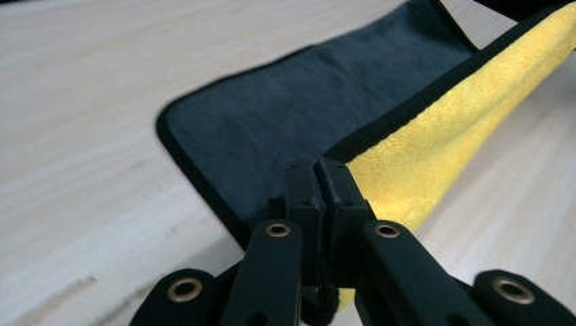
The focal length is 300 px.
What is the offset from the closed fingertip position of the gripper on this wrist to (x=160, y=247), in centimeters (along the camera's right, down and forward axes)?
(-8.6, 4.5, 6.4)

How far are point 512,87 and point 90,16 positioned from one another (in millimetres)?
405

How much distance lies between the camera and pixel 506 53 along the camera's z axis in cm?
21.4

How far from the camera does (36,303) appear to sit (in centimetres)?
15.0

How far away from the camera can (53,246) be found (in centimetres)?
16.8

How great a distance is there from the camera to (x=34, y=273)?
158 mm

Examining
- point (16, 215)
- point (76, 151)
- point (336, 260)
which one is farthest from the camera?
point (76, 151)

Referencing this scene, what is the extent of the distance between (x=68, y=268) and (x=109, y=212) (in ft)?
0.120

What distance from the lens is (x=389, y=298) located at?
57mm

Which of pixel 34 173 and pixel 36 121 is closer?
pixel 34 173

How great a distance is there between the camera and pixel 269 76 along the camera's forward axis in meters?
0.289

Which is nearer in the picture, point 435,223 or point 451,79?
point 451,79

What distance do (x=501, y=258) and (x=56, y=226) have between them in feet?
0.959

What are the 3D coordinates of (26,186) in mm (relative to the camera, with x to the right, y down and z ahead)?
(-167, 16, 187)

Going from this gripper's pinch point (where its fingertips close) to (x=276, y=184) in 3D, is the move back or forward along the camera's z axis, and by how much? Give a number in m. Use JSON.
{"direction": "forward", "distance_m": 0.103}

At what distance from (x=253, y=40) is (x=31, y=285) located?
0.926 ft

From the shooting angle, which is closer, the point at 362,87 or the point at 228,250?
the point at 228,250

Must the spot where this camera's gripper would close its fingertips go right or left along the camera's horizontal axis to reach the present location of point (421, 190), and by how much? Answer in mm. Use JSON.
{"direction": "right", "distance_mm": 79}

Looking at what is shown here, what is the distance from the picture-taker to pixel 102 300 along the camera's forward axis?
15.5 cm

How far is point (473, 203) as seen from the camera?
0.231 m

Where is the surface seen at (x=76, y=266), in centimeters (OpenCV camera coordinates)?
(-11.7, 5.8, 16.3)

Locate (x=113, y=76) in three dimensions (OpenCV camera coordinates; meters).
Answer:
(-0.154, -0.076, 0.259)

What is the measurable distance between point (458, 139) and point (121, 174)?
0.237 metres

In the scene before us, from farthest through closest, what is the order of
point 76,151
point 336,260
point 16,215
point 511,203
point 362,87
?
1. point 362,87
2. point 511,203
3. point 76,151
4. point 16,215
5. point 336,260

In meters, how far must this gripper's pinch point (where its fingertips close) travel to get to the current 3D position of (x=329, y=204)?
0.029

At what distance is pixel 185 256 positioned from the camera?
0.175 metres

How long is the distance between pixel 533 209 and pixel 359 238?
9.56 inches
